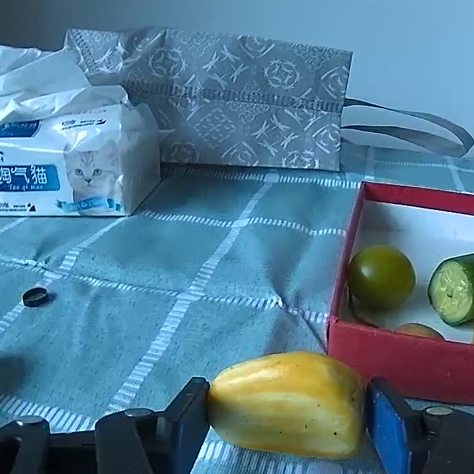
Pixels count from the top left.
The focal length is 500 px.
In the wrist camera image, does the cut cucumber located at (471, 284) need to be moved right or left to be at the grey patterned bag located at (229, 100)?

left

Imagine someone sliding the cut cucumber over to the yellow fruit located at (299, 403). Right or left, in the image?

left

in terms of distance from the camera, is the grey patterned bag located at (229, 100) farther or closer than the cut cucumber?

farther

